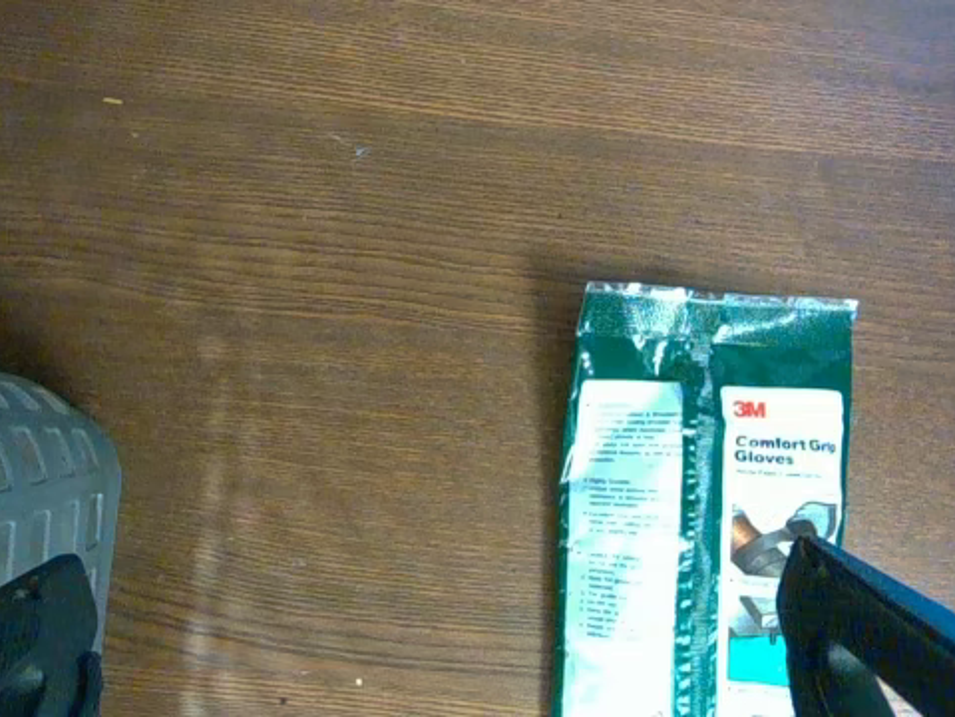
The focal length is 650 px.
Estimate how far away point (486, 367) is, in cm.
31.4
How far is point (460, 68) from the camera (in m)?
0.324
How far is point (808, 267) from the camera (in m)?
0.315
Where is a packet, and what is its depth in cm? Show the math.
Location: (705, 455)
Edges: (562, 498), (842, 516)
Size in pixels = sqrt((842 - 562)**2 + (516 - 498)**2) = 281 px
Actual size ~ 13.0 cm
Depth = focal length * actual size / size in pixels = 650 * 13.0 / 281 = 30.1 cm
